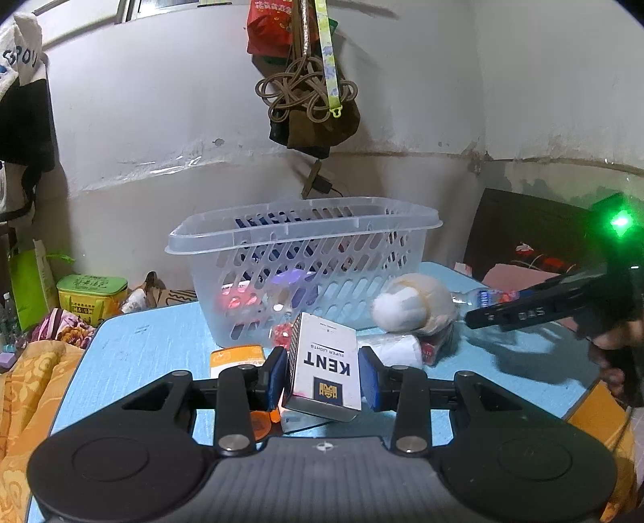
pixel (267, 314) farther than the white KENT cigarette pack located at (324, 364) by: 0.146 m.
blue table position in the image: (133, 354)
